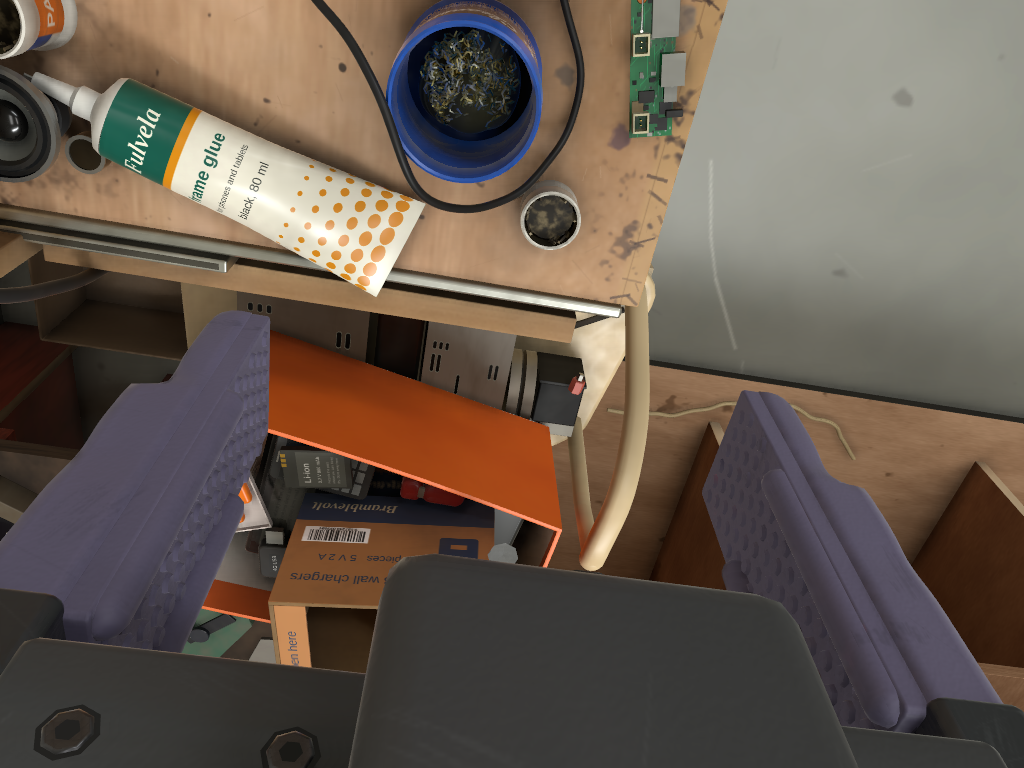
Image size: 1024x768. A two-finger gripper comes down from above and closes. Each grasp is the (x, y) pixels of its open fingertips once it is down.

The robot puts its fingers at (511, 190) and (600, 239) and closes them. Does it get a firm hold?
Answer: No

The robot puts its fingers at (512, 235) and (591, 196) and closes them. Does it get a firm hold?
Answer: Yes

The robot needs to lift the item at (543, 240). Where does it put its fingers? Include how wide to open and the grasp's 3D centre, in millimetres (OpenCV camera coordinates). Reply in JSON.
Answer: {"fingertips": [[502, 245], [599, 175]], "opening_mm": 56, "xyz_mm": [18, -81, 357]}

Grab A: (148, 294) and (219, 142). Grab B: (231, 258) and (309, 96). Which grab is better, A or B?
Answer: B

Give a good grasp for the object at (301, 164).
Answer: [[236, 258], [300, 98]]

